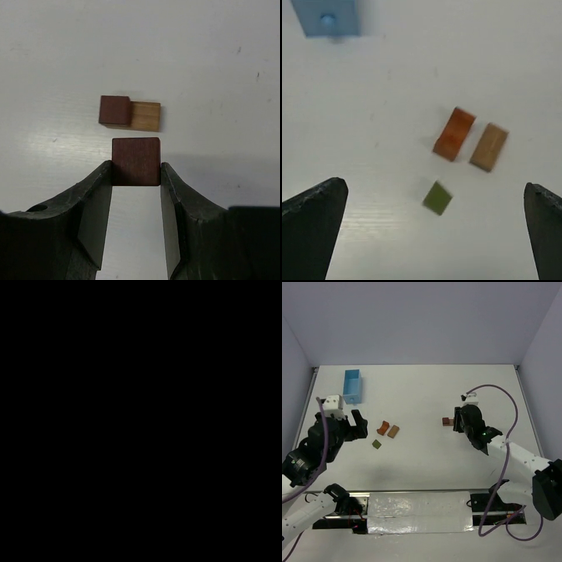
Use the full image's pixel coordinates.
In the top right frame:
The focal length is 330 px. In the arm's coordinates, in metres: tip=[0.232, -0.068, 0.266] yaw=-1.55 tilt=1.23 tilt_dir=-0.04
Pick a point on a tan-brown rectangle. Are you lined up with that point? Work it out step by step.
Tan-brown rectangle: at (488, 146)
Where the gripper would land, going straight down: (403, 236)
Offset right in the image ≈ 0.100 m
Offset up in the image ≈ 0.114 m
Image right, in the arm's axes = (cos(yaw), sin(yaw)) = (cos(-1.55), sin(-1.55)) = (0.021, -1.000)
Image up, in the arm's axes = (-sin(yaw), cos(yaw)) = (1.000, 0.021)
Move = offset right × image right + offset up × image up = 0.100 × (0.021, -1.000) + 0.114 × (1.000, 0.021) = (0.116, -0.098) m
Target = tip + move = (0.232, -0.068) + (0.116, -0.098) = (0.348, -0.166) m
Length of the move = √(0.116² + (-0.098)²) = 0.152 m
Lined up (within 0.02 m)? 0.152 ≥ 0.02, so no
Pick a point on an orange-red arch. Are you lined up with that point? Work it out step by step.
Orange-red arch: at (454, 133)
Where the gripper would land, going straight down: (403, 236)
Offset right in the image ≈ 0.058 m
Offset up in the image ≈ 0.130 m
Image right, in the arm's axes = (cos(yaw), sin(yaw)) = (cos(-1.55), sin(-1.55)) = (0.021, -1.000)
Image up, in the arm's axes = (-sin(yaw), cos(yaw)) = (1.000, 0.021)
Move = offset right × image right + offset up × image up = 0.058 × (0.021, -1.000) + 0.130 × (1.000, 0.021) = (0.131, -0.055) m
Target = tip + move = (0.232, -0.068) + (0.131, -0.055) = (0.363, -0.123) m
Length of the move = √(0.131² + (-0.055)²) = 0.142 m
Lined up (within 0.02 m)? 0.142 ≥ 0.02, so no
